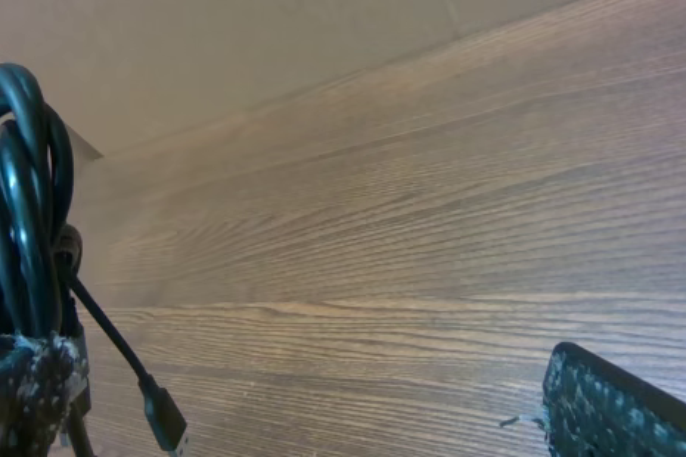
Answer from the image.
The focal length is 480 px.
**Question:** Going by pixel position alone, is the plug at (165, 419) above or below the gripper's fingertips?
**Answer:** below

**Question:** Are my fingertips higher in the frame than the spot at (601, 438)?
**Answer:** yes

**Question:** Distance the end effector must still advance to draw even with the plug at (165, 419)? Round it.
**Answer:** 3 inches

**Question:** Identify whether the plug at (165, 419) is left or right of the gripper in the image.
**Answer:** left

